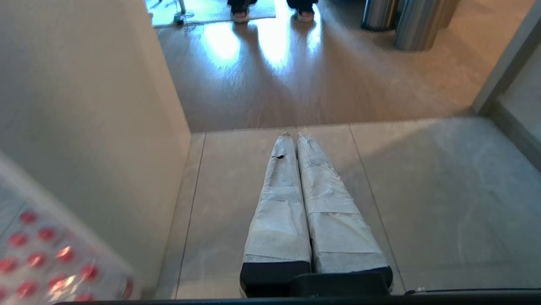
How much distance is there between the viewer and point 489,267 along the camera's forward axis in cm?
74.2

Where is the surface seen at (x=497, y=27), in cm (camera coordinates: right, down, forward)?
(144.3, -82.1, 172.7)

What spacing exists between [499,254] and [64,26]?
114.9 cm

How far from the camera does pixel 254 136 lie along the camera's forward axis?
1.145m

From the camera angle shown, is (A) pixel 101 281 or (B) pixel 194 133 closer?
(A) pixel 101 281

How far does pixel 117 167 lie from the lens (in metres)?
0.599

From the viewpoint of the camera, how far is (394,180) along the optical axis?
0.957 metres

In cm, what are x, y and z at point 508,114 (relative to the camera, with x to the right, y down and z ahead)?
(93.3, -16.9, 106.5)

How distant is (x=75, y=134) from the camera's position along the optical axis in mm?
479

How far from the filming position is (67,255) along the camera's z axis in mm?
611

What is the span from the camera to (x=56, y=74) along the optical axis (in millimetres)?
443

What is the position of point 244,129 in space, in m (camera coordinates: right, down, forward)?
(-0.107, -0.119, 1.182)

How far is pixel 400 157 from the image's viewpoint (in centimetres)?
102.7

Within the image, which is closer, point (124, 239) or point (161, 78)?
point (124, 239)

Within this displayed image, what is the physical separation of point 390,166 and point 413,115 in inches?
13.31

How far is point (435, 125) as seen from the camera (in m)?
1.137

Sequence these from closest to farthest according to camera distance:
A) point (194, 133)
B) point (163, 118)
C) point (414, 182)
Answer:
point (163, 118) → point (414, 182) → point (194, 133)

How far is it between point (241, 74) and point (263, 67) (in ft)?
0.446

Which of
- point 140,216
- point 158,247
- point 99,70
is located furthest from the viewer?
point 158,247

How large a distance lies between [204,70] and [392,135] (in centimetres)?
104.8

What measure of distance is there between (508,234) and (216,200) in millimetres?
901

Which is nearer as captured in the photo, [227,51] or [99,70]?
[99,70]

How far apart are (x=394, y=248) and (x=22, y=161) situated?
85.4 cm
